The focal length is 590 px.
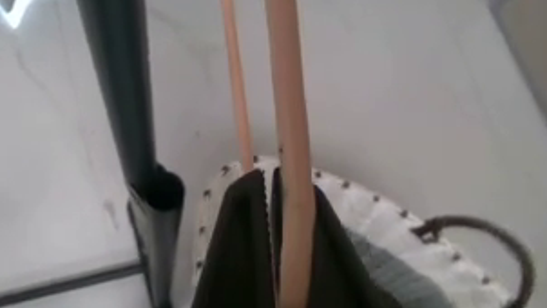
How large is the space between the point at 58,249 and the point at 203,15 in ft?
1.817

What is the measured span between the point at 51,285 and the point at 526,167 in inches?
38.05

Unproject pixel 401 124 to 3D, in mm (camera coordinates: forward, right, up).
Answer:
(1240, 257, 58)

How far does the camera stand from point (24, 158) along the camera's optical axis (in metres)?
1.064

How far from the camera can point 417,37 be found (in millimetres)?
1318

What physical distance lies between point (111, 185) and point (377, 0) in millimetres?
697

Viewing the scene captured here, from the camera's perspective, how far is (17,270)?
0.997 meters

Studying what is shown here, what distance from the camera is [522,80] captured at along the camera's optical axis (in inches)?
52.56

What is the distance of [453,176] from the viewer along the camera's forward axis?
1.221 metres

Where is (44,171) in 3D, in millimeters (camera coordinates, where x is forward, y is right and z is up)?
(1064, -428, -31)

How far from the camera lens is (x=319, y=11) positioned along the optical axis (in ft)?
4.221

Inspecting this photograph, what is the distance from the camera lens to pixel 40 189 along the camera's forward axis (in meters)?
1.051

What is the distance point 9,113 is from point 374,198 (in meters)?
0.743

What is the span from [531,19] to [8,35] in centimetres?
107.1

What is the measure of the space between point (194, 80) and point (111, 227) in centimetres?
33.6

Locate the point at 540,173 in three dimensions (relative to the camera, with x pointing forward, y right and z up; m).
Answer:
(1.258, 0.546, -0.042)

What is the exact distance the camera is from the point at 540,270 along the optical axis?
1.178 m

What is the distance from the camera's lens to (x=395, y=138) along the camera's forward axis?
122.6 cm
